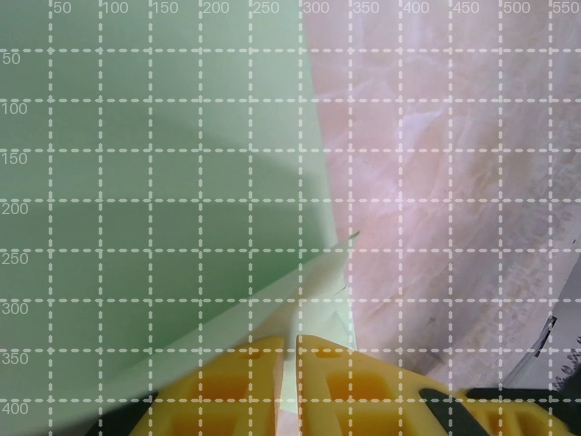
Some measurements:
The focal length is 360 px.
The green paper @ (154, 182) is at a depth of 5.7 cm.
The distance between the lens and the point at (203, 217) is 6.6 cm.
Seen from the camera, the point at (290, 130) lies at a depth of 7.0 cm.
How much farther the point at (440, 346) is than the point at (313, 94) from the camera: 12.4 cm.
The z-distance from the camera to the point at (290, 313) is 9.3 cm.
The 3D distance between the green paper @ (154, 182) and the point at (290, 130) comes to 2.8 cm.
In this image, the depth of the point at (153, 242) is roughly 6.1 cm.
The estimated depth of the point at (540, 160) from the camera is 18.6 cm.
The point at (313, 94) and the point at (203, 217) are 3.2 cm apart.
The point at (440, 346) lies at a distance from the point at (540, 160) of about 11.2 cm.
